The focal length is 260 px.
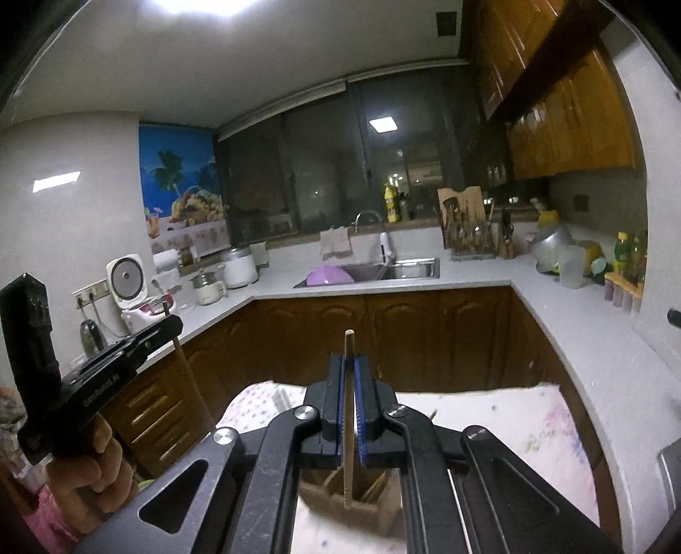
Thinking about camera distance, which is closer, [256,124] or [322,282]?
[322,282]

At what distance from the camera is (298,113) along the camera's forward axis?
70.03 inches

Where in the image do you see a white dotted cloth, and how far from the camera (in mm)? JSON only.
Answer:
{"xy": [510, 409], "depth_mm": 422}

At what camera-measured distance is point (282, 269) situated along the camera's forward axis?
2064 mm

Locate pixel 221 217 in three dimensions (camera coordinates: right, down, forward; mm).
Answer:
(-1141, -683, 2154)

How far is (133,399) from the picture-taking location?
74.6 centimetres

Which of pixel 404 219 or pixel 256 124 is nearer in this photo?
pixel 404 219

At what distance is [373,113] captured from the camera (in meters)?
1.61

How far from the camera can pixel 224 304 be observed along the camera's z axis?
1448 millimetres

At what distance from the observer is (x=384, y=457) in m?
0.07

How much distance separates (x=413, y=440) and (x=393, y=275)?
4.494 feet

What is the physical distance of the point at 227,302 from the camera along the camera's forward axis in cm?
147.7

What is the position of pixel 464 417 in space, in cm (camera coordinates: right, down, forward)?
(24.3, 25.5, 45.2)

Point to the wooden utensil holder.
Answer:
(352, 511)

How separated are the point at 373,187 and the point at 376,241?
42.2 cm

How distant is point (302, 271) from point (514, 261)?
141.5cm

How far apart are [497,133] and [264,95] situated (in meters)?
1.78

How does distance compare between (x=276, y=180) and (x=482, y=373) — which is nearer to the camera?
(x=482, y=373)

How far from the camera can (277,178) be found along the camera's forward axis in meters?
2.02
